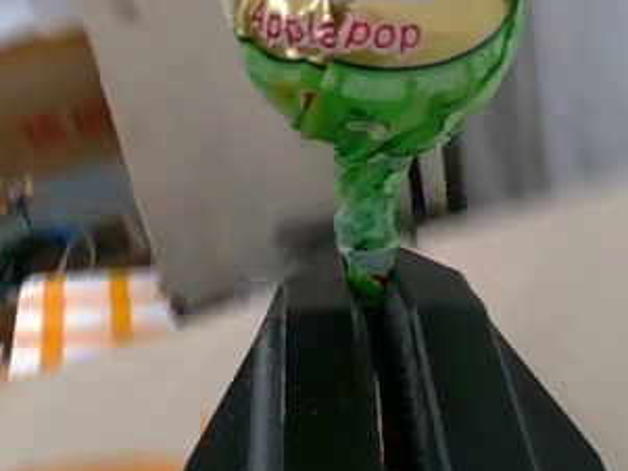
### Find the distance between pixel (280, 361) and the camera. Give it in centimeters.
Roughly 7.3 centimeters

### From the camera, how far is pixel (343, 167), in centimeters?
Roughly 8.6 centimeters

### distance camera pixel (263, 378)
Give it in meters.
Roughly 0.073 meters

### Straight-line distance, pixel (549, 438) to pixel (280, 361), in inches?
Roughly 0.9 inches

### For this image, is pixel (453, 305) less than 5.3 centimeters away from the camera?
Nope

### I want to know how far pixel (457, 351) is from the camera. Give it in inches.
Roughly 2.9 inches

